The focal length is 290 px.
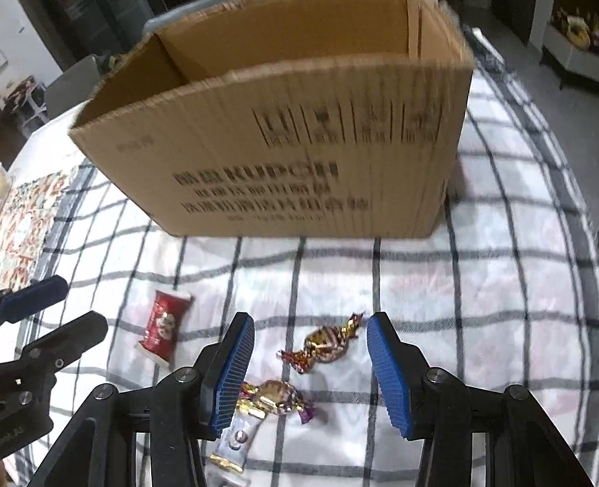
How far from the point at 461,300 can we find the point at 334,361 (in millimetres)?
99

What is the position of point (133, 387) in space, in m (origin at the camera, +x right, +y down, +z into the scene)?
(-0.147, 0.127, 0.205)

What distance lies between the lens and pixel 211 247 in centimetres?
25.2

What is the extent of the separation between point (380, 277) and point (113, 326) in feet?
0.82

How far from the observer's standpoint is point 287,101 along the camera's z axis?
0.11 meters

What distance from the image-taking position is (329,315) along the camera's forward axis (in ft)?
0.67

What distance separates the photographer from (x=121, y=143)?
0.14 meters

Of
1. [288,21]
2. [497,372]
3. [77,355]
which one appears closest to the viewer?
[77,355]

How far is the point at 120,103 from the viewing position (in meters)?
0.18

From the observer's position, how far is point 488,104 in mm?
264

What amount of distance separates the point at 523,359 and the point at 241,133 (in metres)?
0.23

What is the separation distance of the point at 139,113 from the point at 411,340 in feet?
0.69

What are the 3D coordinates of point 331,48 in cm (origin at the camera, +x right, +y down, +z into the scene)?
(2.6, -16.7, 21.0)

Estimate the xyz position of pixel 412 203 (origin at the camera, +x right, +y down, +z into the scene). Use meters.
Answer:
(0.068, -0.024, 0.166)

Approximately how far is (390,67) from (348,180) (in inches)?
2.89

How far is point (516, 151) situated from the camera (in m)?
0.23

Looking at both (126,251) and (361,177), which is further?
(126,251)

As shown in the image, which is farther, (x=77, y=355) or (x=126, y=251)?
(x=126, y=251)

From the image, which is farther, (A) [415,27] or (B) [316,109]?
(A) [415,27]

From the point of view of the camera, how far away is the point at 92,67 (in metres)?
0.55

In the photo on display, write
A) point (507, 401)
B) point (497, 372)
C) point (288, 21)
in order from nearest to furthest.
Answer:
point (507, 401) < point (497, 372) < point (288, 21)

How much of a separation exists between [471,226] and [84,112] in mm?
303

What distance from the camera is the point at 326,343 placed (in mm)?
180
